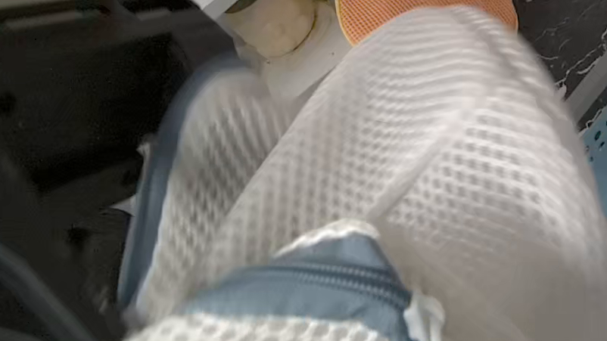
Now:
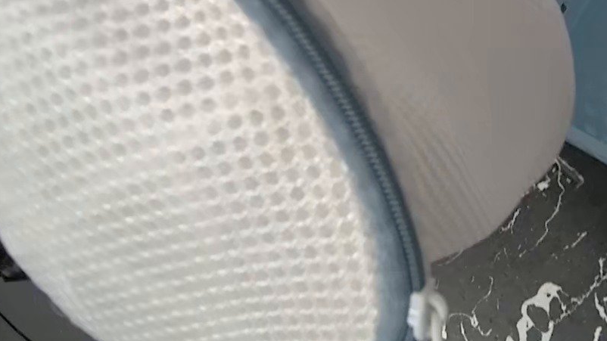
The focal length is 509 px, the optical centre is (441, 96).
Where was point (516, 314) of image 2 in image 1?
out of view
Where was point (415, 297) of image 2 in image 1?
moved
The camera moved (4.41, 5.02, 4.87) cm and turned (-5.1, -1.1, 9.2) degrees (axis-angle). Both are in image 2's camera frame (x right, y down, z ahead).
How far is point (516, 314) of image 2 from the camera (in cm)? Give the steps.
Same point in image 1: out of view, so can't triangulate
Estimated depth ~ 32.0 cm
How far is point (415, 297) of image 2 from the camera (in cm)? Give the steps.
Same point in image 1: it moved, so can't triangulate
Estimated depth ~ 9.1 cm
